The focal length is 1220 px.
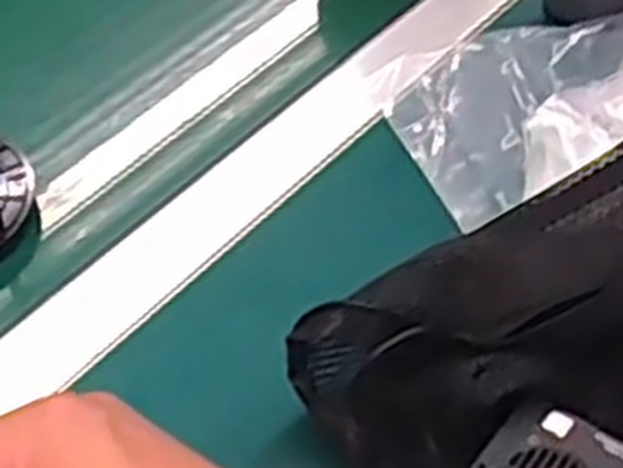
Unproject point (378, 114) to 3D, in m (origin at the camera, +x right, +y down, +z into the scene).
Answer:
(0.036, -0.064, 0.653)

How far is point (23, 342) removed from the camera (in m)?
0.578

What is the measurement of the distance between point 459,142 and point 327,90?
86 mm

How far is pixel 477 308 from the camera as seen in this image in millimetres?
510

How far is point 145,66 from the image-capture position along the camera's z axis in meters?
0.671

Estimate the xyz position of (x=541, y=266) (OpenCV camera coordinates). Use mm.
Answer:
(95, 13, 516)

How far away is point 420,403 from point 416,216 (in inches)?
5.64

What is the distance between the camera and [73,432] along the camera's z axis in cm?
35.2

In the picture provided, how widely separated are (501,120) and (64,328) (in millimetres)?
249

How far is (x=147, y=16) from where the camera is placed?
70.4 centimetres

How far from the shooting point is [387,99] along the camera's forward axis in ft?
2.161

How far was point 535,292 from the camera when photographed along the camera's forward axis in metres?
0.508

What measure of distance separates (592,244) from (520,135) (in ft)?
0.435

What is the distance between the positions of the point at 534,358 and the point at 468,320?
30 millimetres

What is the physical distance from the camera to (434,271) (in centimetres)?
53.1

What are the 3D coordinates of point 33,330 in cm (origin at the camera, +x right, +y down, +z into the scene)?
(-13.3, 4.6, 58.4)

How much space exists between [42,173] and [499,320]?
275mm

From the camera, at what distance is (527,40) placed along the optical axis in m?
0.679
